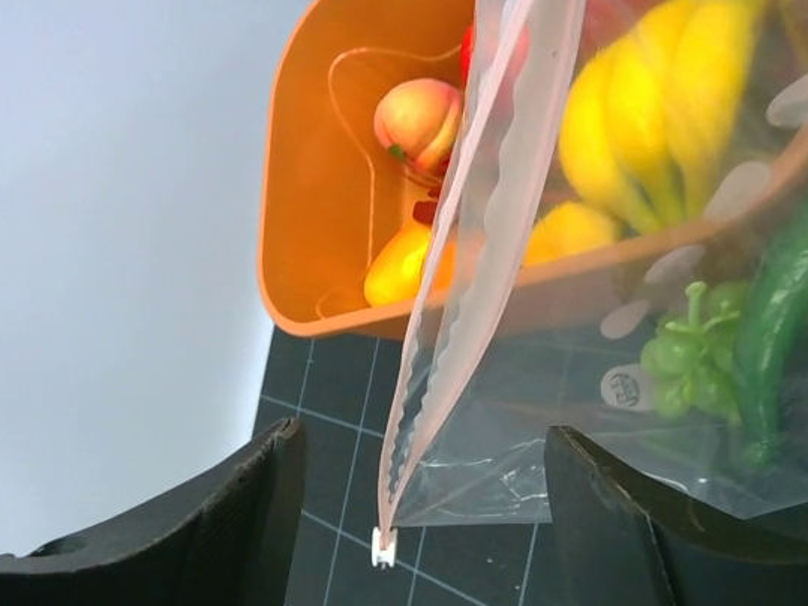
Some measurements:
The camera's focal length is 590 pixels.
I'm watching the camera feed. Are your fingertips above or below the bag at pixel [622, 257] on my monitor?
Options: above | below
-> below
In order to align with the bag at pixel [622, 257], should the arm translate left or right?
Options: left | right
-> right
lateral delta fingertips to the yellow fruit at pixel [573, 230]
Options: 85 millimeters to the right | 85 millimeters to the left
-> 85 millimeters to the right
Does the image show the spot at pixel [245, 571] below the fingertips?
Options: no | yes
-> yes
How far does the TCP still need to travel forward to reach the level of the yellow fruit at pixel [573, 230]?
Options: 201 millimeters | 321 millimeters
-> 201 millimeters
